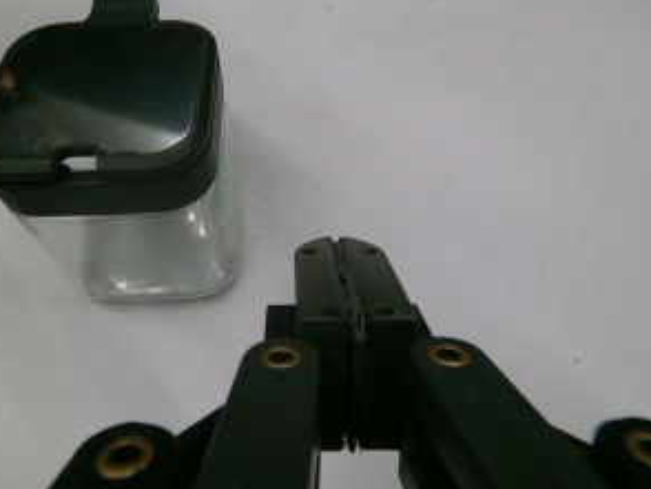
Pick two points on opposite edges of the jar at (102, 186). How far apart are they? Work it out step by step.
Actual span ~ 10.8 cm
Endpoints: (79, 23), (119, 301)
Span in the image = sqrt((119 - 79)**2 + (301 - 23)**2) = 281 px
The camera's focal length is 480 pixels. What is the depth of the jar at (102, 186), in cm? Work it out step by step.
Depth = focal length * actual span / span in the image = 480 * 10.8 / 281 = 18.4 cm
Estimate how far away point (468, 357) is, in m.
0.070
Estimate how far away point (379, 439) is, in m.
0.077
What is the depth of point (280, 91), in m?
0.280
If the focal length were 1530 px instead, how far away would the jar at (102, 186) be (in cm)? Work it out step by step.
Depth = focal length * actual span / span in the image = 1530 * 10.8 / 281 = 58.8 cm
